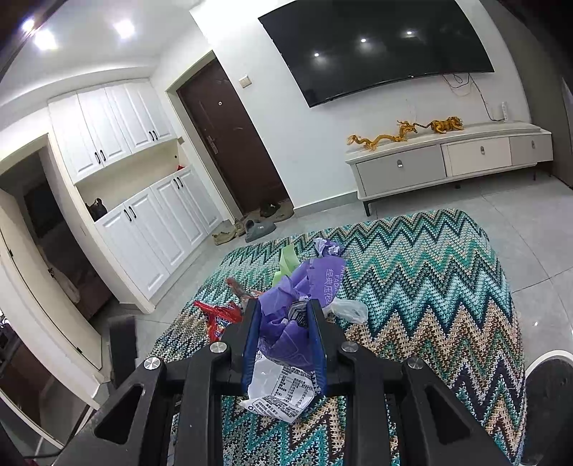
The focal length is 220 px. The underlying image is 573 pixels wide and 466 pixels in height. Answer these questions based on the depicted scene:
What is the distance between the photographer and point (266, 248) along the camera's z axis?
52.7 centimetres

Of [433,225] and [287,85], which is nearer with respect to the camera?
[433,225]

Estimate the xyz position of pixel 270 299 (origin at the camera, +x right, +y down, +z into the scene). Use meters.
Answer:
(-0.007, 0.029, 0.128)

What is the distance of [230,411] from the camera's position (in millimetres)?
206

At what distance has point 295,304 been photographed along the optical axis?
12.0cm

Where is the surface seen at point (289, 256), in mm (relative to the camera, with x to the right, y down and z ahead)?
(9, 9, 296)

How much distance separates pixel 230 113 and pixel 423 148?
2.026m

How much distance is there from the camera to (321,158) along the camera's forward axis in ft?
5.140

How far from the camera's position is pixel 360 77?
41.93 inches

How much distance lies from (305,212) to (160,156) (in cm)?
184.6

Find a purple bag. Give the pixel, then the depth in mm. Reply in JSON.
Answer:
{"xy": [286, 322], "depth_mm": 113}

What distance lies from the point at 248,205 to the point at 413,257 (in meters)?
2.627

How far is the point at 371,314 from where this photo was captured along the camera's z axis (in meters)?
0.245

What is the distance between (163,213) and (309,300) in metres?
2.252

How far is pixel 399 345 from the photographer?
0.191 m

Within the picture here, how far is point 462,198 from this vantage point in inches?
40.90

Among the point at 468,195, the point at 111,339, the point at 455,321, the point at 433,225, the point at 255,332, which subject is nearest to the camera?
the point at 255,332

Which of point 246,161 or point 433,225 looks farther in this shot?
point 246,161
